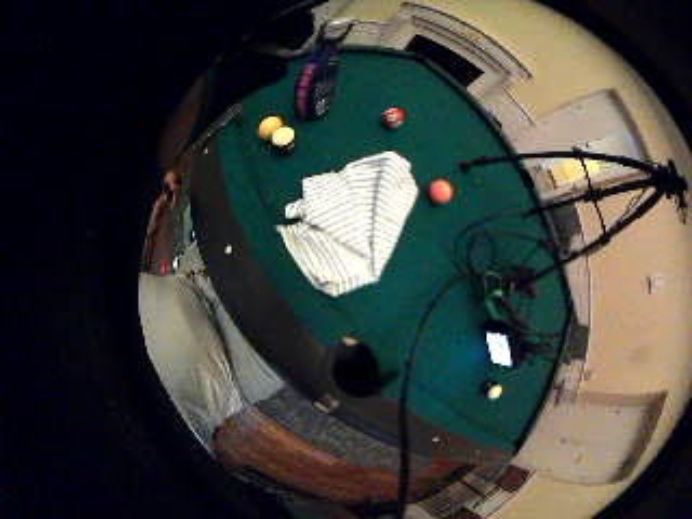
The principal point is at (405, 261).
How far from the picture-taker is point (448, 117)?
1.830 ft

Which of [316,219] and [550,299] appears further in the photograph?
[550,299]

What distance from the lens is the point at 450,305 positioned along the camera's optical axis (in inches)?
15.61

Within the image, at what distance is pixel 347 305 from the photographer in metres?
0.300

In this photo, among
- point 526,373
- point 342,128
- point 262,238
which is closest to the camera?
point 262,238

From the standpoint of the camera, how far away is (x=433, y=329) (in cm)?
36.8

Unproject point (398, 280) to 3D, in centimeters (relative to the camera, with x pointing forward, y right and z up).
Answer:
(34.9, -1.4, -3.6)

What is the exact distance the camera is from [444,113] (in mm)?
554

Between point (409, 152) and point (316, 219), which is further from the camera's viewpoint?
point (409, 152)

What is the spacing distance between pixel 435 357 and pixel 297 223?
39.0cm

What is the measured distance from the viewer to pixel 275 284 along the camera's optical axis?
0.234 meters

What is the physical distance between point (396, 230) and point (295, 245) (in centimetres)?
18.2

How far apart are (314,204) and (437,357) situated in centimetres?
40.0

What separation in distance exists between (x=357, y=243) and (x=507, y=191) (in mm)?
647

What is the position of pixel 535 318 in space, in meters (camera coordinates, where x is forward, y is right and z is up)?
(0.588, 0.542, -0.239)

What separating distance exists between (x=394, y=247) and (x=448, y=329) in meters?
0.224

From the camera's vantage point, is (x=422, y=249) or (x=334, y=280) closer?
(x=334, y=280)

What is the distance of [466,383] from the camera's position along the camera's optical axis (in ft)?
1.275

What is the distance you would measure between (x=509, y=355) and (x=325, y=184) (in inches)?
21.30

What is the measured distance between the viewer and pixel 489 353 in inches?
17.05

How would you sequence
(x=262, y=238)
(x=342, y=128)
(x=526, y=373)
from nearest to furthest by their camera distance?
(x=262, y=238) < (x=342, y=128) < (x=526, y=373)

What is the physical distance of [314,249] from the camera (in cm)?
26.6

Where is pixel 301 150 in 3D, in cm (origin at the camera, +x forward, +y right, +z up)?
(29.5, -23.1, 24.7)
